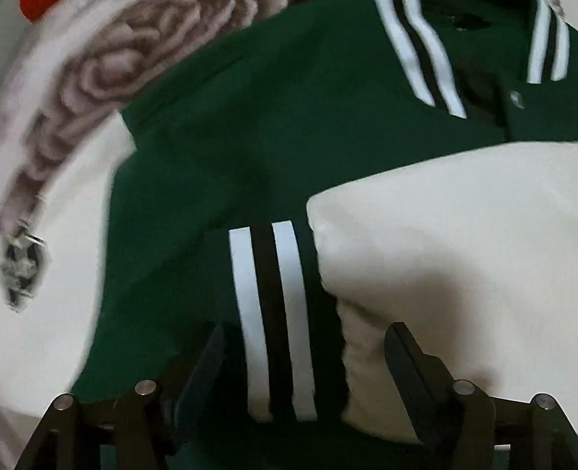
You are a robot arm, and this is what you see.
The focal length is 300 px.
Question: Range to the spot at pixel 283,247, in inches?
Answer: It's about 5.0 inches away.

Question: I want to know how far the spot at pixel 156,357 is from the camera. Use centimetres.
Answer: Depth: 12.4 centimetres.

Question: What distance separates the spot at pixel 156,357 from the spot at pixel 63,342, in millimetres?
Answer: Somewhere around 129 millimetres.

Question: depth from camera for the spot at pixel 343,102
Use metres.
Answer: Somewhere near 0.145 metres.

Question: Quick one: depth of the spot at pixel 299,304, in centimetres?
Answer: 11.9 centimetres, roughly.

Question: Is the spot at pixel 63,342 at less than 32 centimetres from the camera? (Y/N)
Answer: Y

